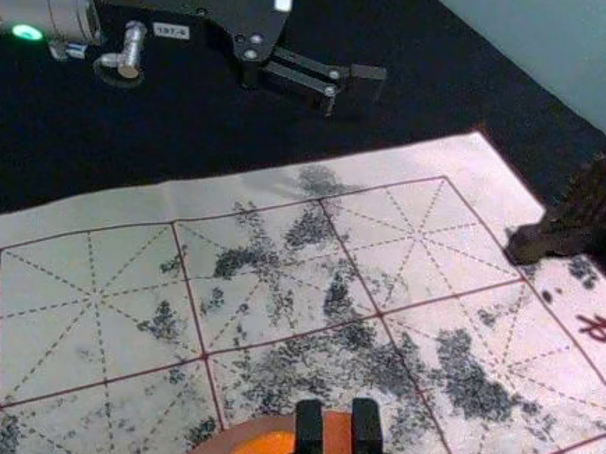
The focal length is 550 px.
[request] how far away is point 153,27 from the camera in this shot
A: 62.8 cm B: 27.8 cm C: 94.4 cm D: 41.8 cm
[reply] B
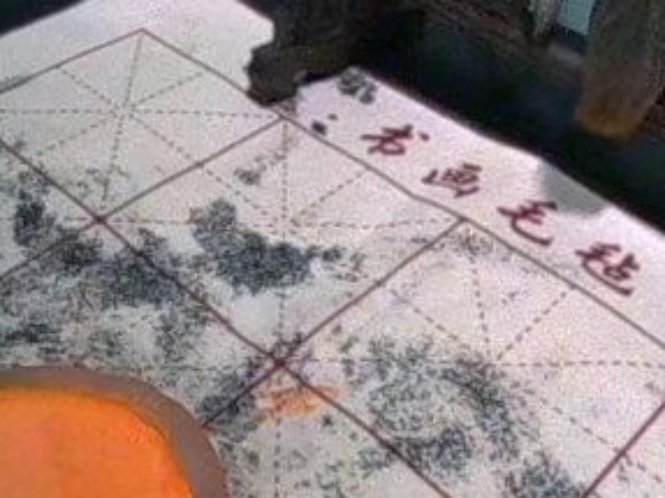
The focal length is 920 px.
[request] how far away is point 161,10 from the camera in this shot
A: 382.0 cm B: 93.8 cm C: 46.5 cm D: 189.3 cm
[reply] C
